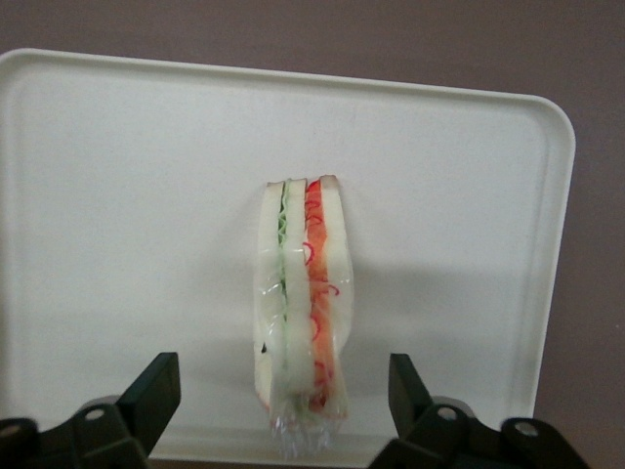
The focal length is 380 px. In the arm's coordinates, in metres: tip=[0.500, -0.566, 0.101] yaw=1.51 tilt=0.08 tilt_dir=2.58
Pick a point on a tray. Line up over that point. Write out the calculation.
Tray: pixel (138, 163)
Going straight down, the gripper lands at: (287, 352)
Gap right in the picture ≈ -0.098 m
Gap up in the picture ≈ 0.094 m
Picture right, in the arm's axes = (cos(yaw), sin(yaw)) = (cos(1.51), sin(1.51)) = (0.061, 0.998)
Picture up, in the arm's axes = (-sin(yaw), cos(yaw)) = (-0.998, 0.061)
Move = gap right × picture right + gap up × picture up = -0.098 × (0.061, 0.998) + 0.094 × (-0.998, 0.061) = (-0.100, -0.092) m
Goal = tip + move = (0.500, -0.566) + (-0.100, -0.092) = (0.400, -0.658) m
Distance to move = √((-0.100)² + (-0.092)²) = 0.136 m
Already lined up (within 0.02 m)? 0.136 ≥ 0.02, so no
